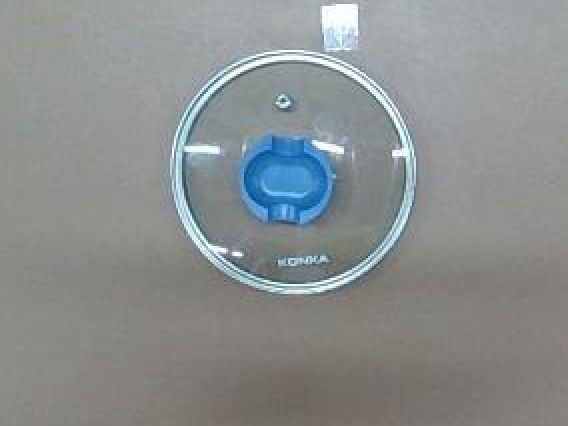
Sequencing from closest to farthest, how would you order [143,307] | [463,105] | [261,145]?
1. [261,145]
2. [463,105]
3. [143,307]

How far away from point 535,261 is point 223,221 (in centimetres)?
22.8

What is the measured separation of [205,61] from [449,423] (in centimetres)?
31.8

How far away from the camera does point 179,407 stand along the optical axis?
0.59 metres

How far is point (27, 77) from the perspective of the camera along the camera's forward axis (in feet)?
1.87

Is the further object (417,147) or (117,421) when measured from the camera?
(117,421)

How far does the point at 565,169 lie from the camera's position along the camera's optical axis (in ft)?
1.77

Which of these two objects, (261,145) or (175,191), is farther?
(175,191)

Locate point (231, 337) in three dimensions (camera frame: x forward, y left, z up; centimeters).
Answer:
(57.8, 3.8, -9.2)

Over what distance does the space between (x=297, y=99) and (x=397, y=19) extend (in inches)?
3.46

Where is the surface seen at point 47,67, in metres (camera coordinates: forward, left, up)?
(0.567, 0.162, 0.100)

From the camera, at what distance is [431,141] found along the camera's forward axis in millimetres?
547

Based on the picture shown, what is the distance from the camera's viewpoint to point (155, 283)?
578 millimetres

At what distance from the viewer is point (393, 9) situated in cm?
54.0

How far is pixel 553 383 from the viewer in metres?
0.56

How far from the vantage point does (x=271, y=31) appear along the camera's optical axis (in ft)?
1.80

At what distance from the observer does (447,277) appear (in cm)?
55.7

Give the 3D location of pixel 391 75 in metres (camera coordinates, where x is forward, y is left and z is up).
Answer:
(0.545, -0.075, 0.096)

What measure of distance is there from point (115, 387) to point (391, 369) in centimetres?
20.8

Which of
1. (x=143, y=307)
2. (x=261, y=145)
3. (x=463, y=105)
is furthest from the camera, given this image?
(x=143, y=307)

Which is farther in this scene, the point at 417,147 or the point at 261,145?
the point at 417,147

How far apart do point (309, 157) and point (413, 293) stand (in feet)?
0.44

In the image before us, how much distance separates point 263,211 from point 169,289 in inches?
4.28
